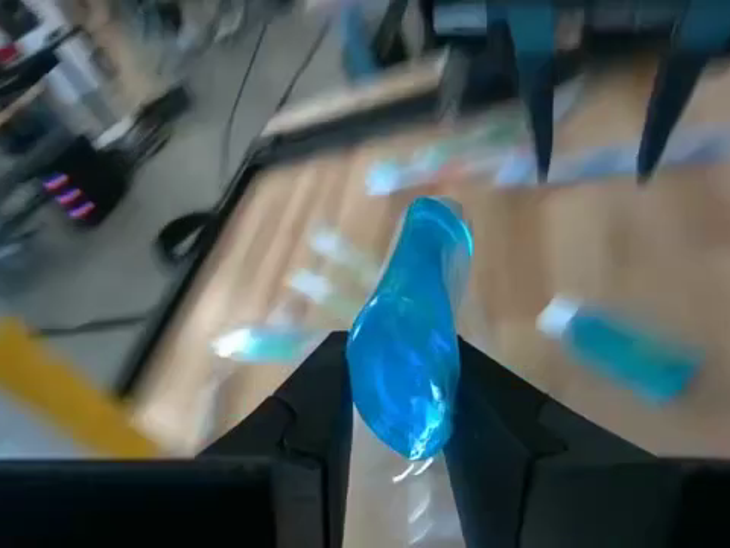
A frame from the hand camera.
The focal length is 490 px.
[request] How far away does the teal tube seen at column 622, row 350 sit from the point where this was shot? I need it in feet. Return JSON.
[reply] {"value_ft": 1.1}
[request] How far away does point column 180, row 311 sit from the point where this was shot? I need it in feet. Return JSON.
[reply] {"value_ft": 1.8}
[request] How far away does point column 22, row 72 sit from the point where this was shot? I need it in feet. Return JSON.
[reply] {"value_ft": 10.3}
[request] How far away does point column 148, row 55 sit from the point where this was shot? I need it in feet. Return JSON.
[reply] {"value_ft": 13.4}
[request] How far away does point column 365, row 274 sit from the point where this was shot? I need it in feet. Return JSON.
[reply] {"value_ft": 1.6}
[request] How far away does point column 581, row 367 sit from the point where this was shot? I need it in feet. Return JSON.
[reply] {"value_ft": 1.1}
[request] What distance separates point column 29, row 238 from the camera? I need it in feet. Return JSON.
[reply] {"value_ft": 10.2}
